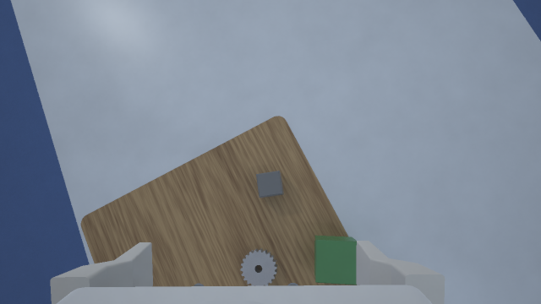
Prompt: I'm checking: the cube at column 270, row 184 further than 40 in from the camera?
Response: No.

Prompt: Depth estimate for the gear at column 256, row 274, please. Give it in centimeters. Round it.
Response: Approx. 37 cm.

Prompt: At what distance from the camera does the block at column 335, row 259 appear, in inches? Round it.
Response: Approx. 13 in.

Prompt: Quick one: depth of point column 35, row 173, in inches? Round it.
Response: Approx. 55 in.

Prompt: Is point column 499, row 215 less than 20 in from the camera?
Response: Yes.

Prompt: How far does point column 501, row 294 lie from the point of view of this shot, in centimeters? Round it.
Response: Approx. 35 cm.

